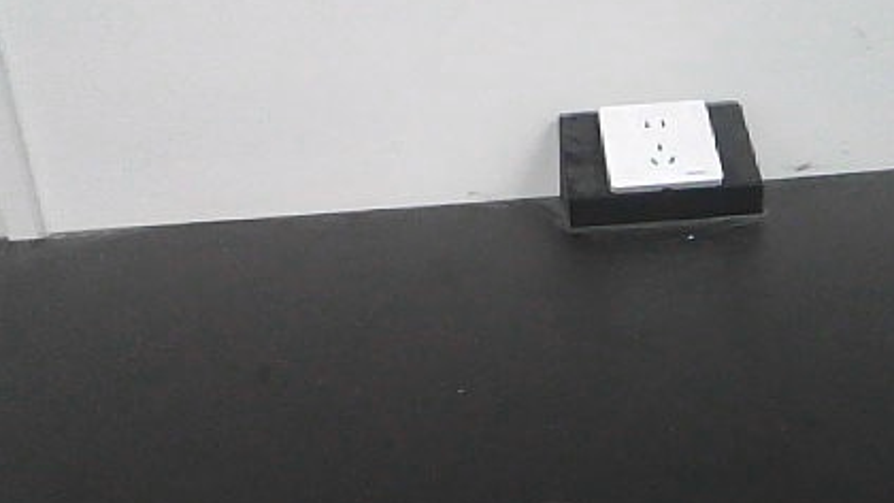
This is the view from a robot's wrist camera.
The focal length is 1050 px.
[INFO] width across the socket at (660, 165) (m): 0.084
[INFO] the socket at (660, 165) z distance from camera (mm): 786
